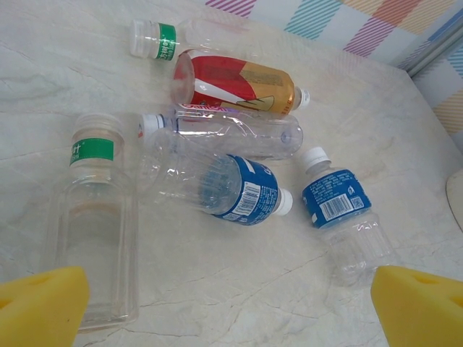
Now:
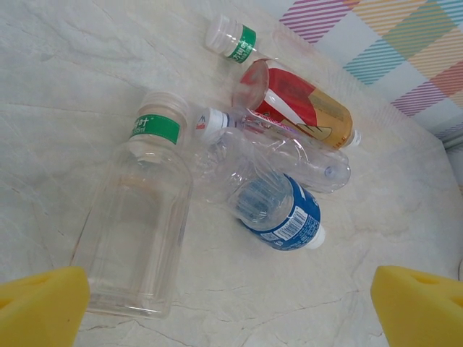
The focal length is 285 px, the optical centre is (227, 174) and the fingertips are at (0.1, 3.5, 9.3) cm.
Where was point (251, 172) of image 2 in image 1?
[185, 165]
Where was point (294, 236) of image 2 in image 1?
[254, 209]
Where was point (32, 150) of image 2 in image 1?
out of view
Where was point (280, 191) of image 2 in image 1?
[223, 173]
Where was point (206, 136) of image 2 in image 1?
[146, 142]
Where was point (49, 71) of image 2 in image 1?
out of view
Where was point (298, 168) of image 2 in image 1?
[248, 144]
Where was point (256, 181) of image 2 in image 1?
[194, 171]
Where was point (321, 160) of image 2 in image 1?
[273, 129]
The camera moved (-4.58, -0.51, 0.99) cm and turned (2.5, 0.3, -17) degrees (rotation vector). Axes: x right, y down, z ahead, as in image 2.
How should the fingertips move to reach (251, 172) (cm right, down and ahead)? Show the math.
Match in image 1: (185, 165)
Lens distortion: small
With the camera's turn undone = (185, 165) rotated by (-2.5, -0.3, 17) degrees = (186, 165)
Shift in x = 186 - 251 = -65 px
Pixels from centre = 186 - 227 = -41 px
Depth = (focal length · move right - pixels from centre · move ahead) / shift = (285 · (-4.58) - (-41) · 0.99) / (-65) = (-1305.3 - (-40.59)) / (-65) = -1264.71 / (-65) = 19.5 cm
Right of the camera = (x - centre x) · depth / focal length = (251 - 227) · 19.5 / 285 = 1.6 cm
Down from the camera = (y - centre y) · depth / focal length = (172 - 174) · 19.5 / 285 = -0.1 cm
From the fingertips = (right, down, depth) - fingertips = (1.6, -0.1, 19.5) - (0.1, 3.5, 9.3) = (1.5, -3.6, 10.2) cm
If I closed now, would that point be between the fingertips? no
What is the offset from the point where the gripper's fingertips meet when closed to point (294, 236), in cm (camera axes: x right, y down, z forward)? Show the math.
Match in image 1: (254, 209)
Lens distortion: small
With the camera's turn undone = (254, 209) rotated by (-2.5, -0.3, 17) degrees = (239, 228)
Shift in x = 239 - 294 = -55 px
Pixels from centre = 239 - 227 = 12 px
Depth = (focal length · move right - pixels from centre · move ahead) / shift = (285 · (-4.58) - 12 · 0.99) / (-55) = (-1305.3 - 11.88) / (-55) = -1317.18 / (-55) = 23.9 cm
Right of the camera = (x - centre x) · depth / focal length = (294 - 227) · 23.9 / 285 = 5.6 cm
Down from the camera = (y - centre y) · depth / focal length = (236 - 174) · 23.9 / 285 = 5.2 cm
From the fingertips = (right, down, depth) - fingertips = (5.6, 5.2, 23.9) - (0.1, 3.5, 9.3) = (5.5, 1.7, 14.6) cm
If I closed now, would that point be between the fingertips? no
